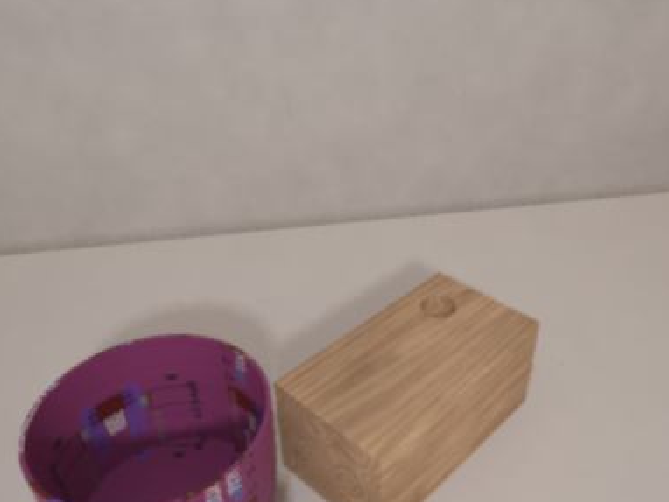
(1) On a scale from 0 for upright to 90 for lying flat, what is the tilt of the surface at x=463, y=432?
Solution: 0°.
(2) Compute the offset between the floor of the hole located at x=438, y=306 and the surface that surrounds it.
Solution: 8 mm.
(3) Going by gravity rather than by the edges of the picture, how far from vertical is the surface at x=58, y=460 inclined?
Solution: 3°.
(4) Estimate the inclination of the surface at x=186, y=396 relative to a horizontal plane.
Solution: 86°.
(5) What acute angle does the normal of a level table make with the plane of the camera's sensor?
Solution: 33°.
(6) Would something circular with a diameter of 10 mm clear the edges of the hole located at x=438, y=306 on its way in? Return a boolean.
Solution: True
